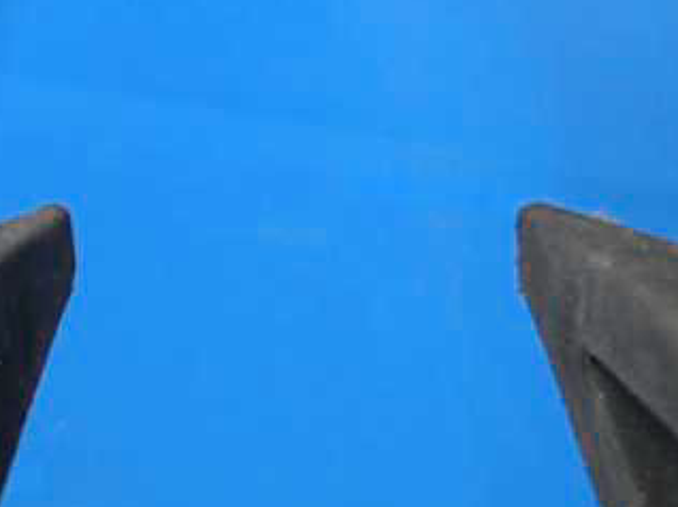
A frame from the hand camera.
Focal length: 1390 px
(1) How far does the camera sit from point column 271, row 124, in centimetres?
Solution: 57.0 centimetres
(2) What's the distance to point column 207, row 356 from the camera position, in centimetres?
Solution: 47.7 centimetres
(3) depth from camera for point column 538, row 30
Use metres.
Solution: 0.653 metres
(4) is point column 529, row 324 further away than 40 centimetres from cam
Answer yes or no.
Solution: yes
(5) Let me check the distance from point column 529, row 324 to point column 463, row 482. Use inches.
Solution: 3.2 inches
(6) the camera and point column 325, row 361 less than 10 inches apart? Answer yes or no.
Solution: no
